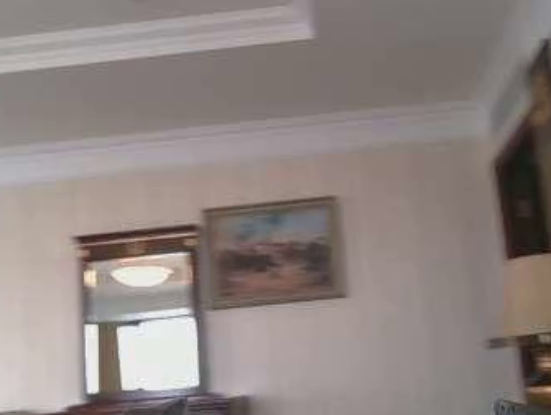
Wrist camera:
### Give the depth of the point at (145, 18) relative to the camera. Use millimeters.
Measured from the camera, the point at (145, 18) is 2996 mm away.

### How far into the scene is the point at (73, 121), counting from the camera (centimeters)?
In camera coordinates, the point at (73, 121) has a depth of 372.5 cm.

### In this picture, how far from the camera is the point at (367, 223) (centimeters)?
Along the camera's viewing axis, the point at (367, 223) is 375.3 cm out.

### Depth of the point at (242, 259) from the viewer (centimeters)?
Measured from the camera, the point at (242, 259) is 376.6 cm away.

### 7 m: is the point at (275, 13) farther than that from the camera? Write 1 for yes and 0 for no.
0

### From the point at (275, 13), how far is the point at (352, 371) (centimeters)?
A string stretched from the point at (275, 13) to the point at (352, 371) would measure 191.9 cm.

